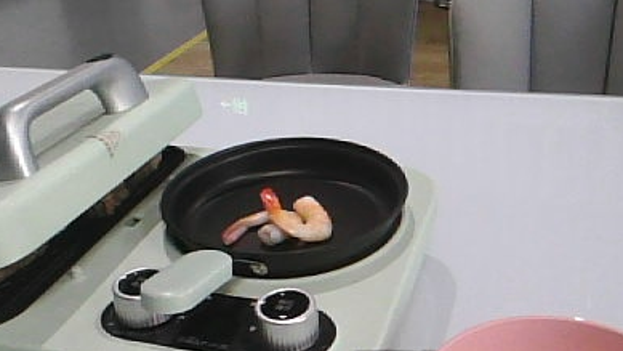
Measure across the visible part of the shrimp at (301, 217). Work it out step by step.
Real size ≈ 4.3 cm
Opposite edges: (266, 210), (330, 223)
Apparent size = √((330 - 266)² + (223 - 210)²) = 65 px
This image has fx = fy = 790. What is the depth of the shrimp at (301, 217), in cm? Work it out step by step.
Distance = focal length × real size / apparent size = 790 × 4.3 / 65 = 52.3 cm
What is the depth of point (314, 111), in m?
0.852
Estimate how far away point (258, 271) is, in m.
0.463
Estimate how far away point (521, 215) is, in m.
0.635
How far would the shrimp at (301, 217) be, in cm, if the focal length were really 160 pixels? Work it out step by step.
Distance = focal length × real size / apparent size = 160 × 4.3 / 65 = 10.6 cm
